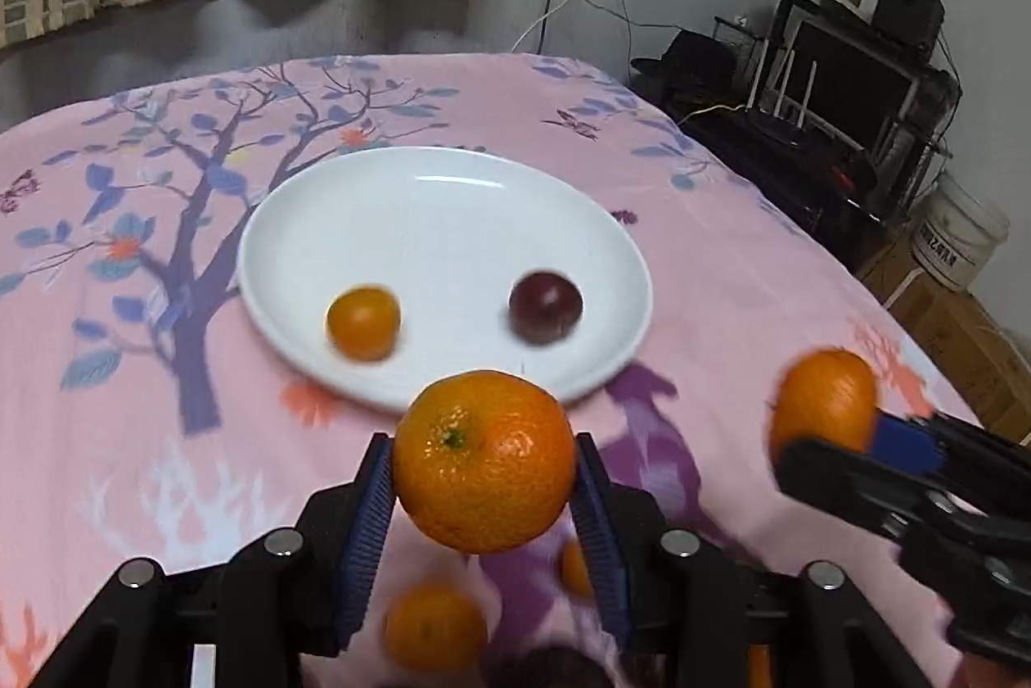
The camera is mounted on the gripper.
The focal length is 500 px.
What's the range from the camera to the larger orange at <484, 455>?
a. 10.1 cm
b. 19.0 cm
a
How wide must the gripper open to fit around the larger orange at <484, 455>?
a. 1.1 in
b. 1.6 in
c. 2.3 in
b
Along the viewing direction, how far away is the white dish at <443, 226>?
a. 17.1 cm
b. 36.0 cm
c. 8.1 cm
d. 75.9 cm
b
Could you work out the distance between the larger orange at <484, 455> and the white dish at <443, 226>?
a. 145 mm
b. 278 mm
b
